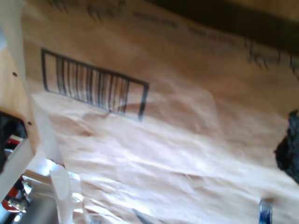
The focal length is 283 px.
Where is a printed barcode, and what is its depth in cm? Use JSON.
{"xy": [94, 85], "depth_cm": 19.2}
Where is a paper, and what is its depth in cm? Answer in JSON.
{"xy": [177, 140], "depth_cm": 21.4}
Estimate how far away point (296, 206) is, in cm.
26.6
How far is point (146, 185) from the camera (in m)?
0.330
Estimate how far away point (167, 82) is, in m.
0.174
